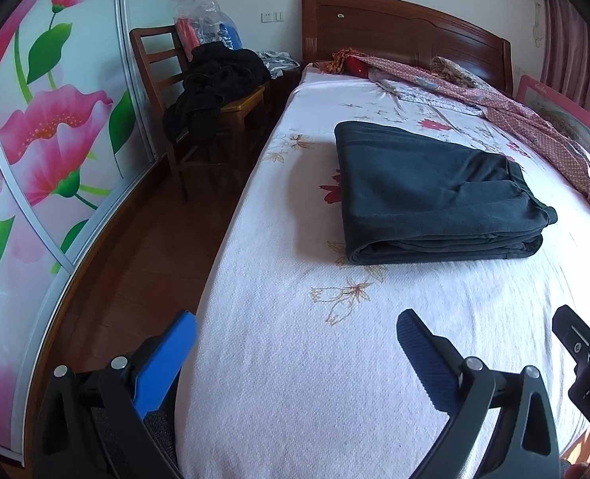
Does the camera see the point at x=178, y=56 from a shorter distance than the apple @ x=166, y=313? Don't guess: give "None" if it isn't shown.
None

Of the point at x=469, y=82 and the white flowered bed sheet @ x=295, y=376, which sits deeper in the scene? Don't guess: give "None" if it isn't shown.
point at x=469, y=82

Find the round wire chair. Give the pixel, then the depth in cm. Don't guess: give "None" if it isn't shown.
None

